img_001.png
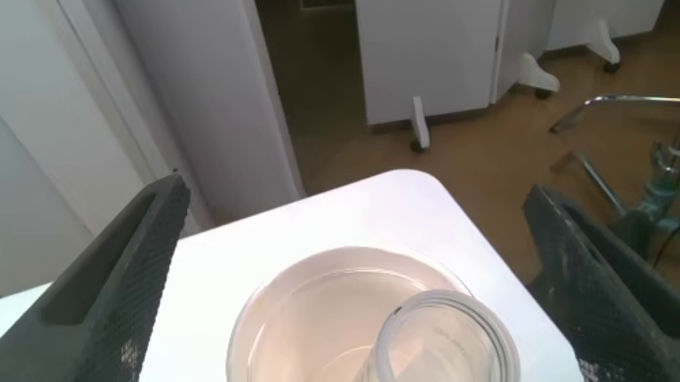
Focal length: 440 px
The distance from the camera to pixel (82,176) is 964 millimeters.
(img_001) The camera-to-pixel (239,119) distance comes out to 996 millimeters.
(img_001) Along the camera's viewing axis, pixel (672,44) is 1639 millimeters out.
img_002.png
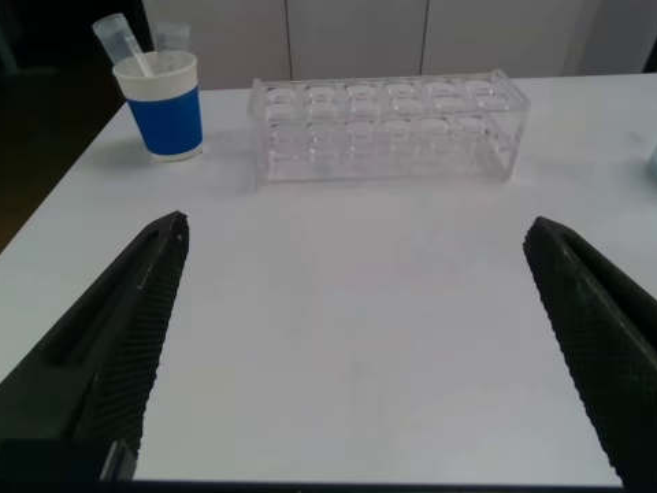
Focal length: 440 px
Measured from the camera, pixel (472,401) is 249 millimeters away.
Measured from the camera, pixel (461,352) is 272 millimeters away.
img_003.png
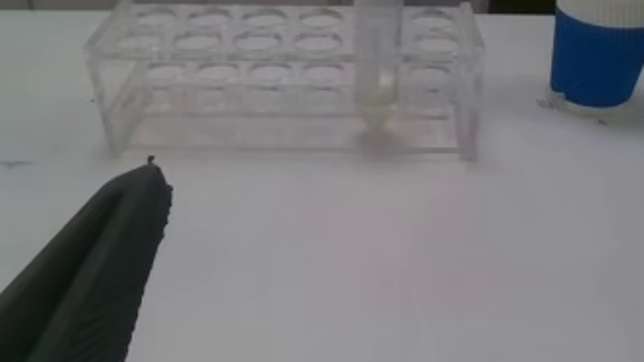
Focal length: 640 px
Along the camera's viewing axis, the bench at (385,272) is 330 millimeters out.
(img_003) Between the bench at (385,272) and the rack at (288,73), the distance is 143 millimeters.
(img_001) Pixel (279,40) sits 2127 millimeters from the camera.
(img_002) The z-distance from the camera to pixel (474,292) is 309 millimeters.
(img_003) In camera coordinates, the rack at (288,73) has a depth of 399 millimeters.
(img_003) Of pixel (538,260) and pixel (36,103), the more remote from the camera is pixel (36,103).
